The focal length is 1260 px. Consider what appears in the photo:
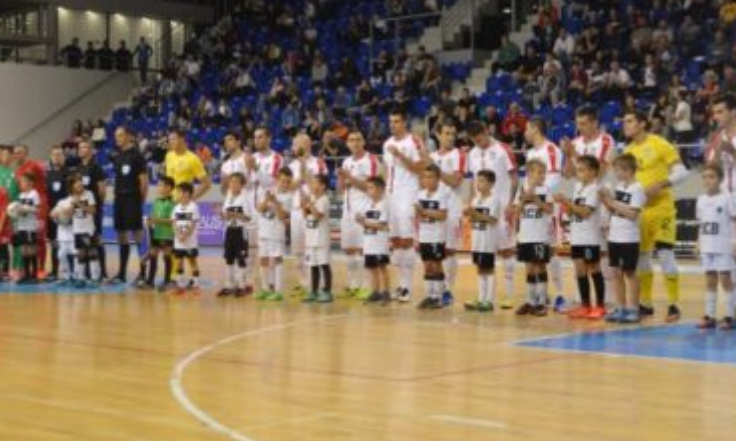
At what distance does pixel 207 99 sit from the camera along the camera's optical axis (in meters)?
36.6

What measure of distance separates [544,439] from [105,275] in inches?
498

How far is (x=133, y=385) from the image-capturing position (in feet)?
28.6

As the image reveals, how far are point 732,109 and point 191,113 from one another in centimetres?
2556

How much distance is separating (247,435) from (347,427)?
2.00 feet

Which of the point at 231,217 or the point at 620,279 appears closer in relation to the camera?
the point at 620,279

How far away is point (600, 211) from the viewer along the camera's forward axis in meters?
13.5

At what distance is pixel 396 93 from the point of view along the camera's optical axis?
30851mm

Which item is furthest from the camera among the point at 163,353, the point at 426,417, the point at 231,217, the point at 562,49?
the point at 562,49

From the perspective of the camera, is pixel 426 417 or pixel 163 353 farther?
pixel 163 353

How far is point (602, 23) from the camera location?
28.4 meters

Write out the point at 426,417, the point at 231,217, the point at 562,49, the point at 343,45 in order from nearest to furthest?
1. the point at 426,417
2. the point at 231,217
3. the point at 562,49
4. the point at 343,45

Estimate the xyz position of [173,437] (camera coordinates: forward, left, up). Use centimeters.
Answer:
(687, 106, -119)

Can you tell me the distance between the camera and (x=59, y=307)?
48.2 ft

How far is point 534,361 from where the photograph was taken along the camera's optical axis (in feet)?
33.3

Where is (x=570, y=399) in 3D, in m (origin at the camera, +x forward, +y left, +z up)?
(8.25, -1.30, -1.16)

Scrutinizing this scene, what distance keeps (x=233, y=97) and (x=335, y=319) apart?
23546 mm

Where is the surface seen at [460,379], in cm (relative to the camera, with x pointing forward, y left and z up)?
(912, -66, -114)

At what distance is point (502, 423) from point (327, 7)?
103 ft

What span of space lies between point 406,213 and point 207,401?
7.84 metres

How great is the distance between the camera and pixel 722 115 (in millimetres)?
12532

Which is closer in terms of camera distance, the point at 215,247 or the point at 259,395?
the point at 259,395

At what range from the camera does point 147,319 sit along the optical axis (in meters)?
13.3
